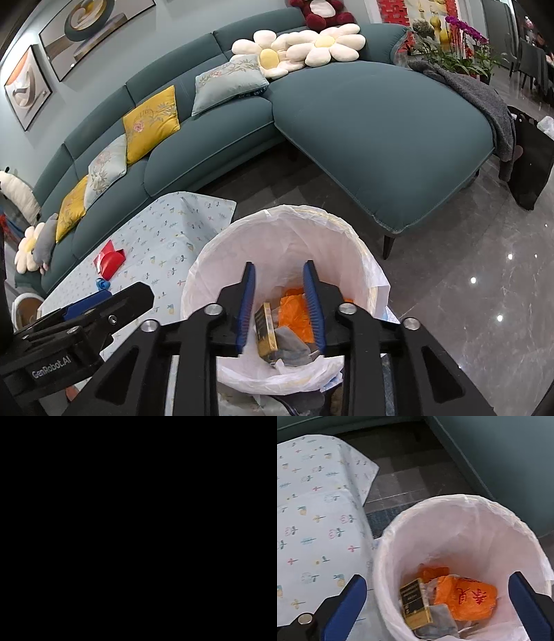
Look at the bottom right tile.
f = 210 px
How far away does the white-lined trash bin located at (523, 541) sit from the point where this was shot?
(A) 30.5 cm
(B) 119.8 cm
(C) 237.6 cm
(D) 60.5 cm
(A)
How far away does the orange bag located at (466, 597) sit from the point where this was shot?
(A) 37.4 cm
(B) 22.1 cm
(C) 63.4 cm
(A)
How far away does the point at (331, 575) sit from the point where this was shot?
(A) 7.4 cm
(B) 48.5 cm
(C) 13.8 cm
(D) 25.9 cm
(D)
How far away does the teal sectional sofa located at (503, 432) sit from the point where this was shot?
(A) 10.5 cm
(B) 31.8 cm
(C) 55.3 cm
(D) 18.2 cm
(C)
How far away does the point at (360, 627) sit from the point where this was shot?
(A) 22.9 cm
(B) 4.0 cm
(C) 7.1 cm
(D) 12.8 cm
(A)
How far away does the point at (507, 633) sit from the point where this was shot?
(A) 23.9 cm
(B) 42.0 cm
(A)
